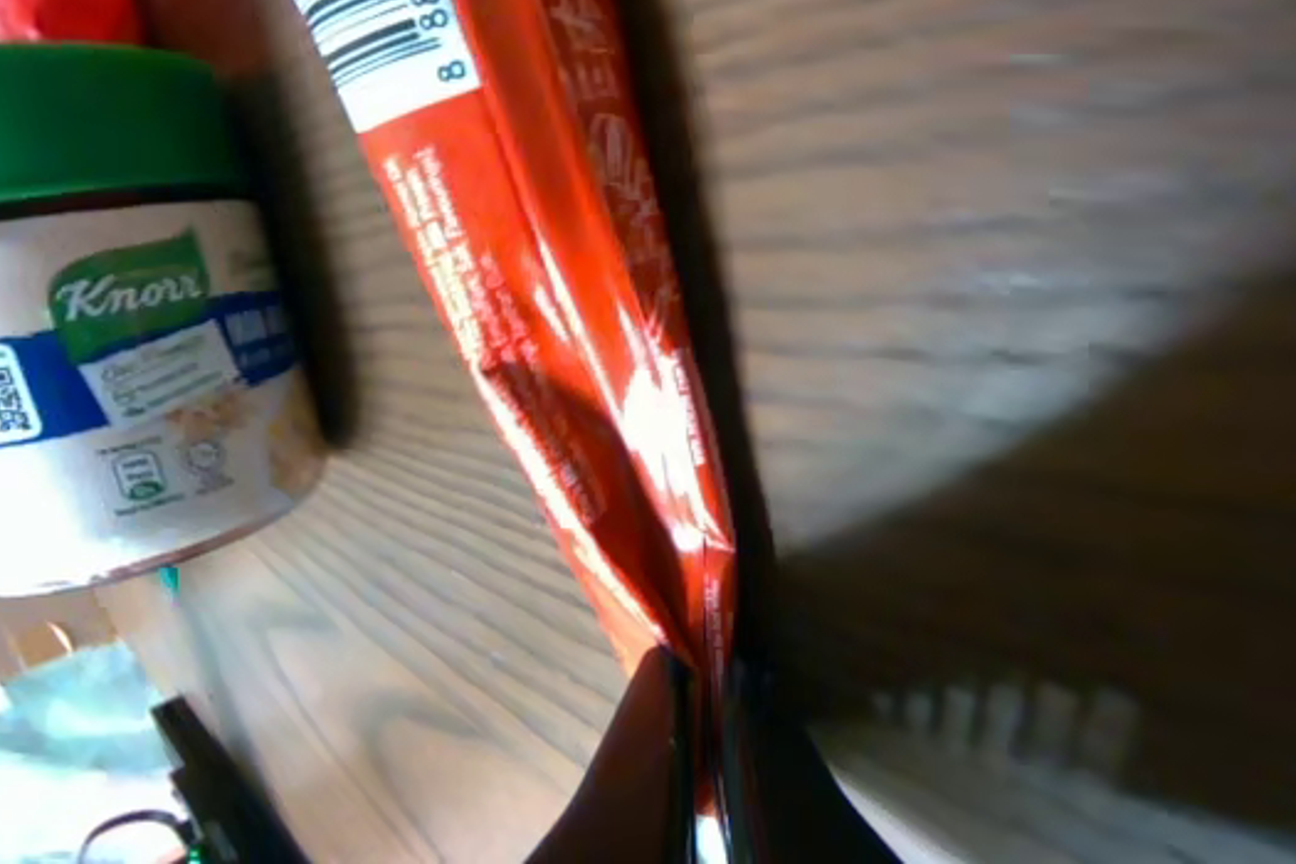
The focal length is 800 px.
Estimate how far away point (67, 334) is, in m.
0.122
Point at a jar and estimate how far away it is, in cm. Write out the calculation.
Pixel: (114, 435)
Edge pixels: (113, 48), (113, 576)
Apparent size = 576 - 48 = 528 px
Real size ≈ 8.5 cm
Depth = focal length * real size / apparent size = 800 * 8.5 / 528 = 12.9 cm
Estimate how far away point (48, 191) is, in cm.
11.9
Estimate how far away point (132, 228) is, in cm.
12.6
